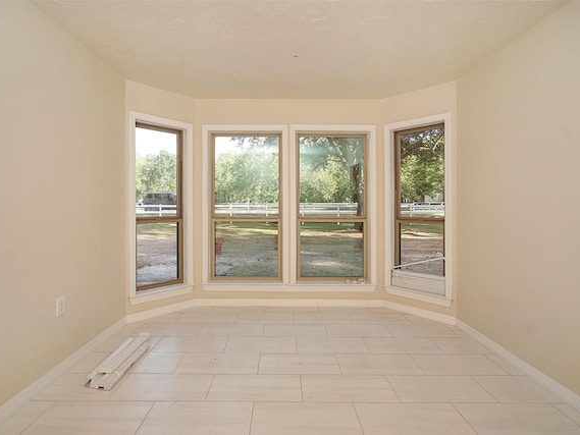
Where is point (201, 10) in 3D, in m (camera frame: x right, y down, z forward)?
(-0.59, -1.38, 2.42)

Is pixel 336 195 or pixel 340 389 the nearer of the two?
pixel 340 389

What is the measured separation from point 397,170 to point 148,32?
297 cm

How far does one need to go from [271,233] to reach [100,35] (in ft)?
8.77

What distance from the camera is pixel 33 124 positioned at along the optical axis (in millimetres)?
2355

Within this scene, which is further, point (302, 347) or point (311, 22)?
point (302, 347)

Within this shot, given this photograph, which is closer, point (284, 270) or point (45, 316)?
point (45, 316)

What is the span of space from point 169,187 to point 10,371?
2.43 metres

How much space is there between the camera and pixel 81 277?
294 centimetres

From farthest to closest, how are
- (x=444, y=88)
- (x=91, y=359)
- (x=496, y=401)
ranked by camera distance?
1. (x=444, y=88)
2. (x=91, y=359)
3. (x=496, y=401)

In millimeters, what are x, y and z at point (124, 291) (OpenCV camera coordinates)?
(-1699, 765, 3724)

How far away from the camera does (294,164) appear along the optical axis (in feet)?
14.5

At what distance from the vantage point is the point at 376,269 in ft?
14.6

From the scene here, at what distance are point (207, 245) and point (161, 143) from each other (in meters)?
1.30

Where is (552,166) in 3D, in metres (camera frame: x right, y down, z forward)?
(1.77, -0.34, 2.51)

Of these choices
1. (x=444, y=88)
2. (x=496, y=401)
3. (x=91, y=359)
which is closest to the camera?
(x=496, y=401)

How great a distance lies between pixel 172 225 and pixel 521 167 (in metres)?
3.47

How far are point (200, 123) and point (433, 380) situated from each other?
354 centimetres

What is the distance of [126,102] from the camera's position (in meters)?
3.69

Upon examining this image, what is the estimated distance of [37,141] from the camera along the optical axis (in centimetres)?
239

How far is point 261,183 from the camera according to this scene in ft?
14.7

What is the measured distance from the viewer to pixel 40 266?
244 centimetres

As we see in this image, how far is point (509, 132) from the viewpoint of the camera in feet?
9.77
